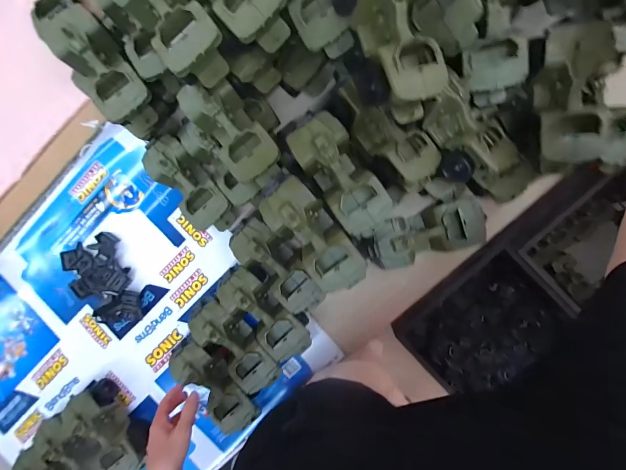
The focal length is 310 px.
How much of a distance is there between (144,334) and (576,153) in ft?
2.539

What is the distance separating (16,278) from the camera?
25.30 inches

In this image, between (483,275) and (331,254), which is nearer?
(331,254)

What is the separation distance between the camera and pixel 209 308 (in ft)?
1.779

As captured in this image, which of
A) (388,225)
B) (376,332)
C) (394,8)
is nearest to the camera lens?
(394,8)

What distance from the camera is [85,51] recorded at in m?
0.461

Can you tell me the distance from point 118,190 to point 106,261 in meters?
0.146

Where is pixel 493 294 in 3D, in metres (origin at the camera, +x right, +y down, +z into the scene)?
(0.584, 0.194, 1.012)

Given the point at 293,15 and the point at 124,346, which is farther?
the point at 124,346

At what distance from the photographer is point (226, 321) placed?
1.762ft

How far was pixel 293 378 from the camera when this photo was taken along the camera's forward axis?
1.969ft

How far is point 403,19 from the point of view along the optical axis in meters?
0.352

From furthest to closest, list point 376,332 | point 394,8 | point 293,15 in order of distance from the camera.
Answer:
point 376,332
point 293,15
point 394,8

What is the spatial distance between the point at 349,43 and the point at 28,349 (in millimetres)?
841

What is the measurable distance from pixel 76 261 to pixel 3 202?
0.197 metres

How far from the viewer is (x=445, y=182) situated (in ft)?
1.607

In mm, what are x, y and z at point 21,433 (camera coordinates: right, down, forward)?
(-599, 408, 642)

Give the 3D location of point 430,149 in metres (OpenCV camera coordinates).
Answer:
(0.168, -0.121, 0.445)

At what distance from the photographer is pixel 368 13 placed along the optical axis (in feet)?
1.180

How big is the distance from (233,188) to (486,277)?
899mm

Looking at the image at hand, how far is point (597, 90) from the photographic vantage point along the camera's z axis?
456 millimetres

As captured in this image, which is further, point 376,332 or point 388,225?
point 376,332

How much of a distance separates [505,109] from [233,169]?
44.7 centimetres
